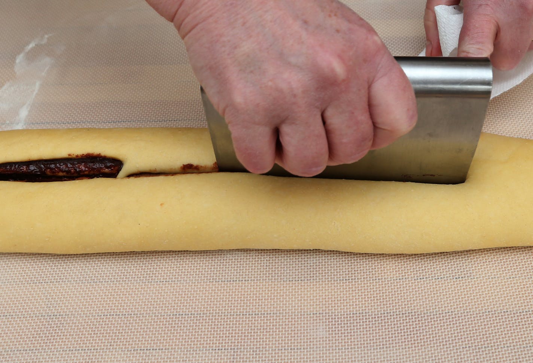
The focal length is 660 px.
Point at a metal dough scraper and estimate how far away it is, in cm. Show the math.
Position in the image: (425, 142)
Edges: (218, 168), (485, 110)
Size in pixels = √((485 - 218)² + (168 - 110)²) = 273 px
True size ≈ 14.3 cm
Distance = focal length · true size / size in pixels = 660 · 14.3 / 273 = 34.6 cm
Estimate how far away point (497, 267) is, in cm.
37.8
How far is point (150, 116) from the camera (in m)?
0.467
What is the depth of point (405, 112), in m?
0.297
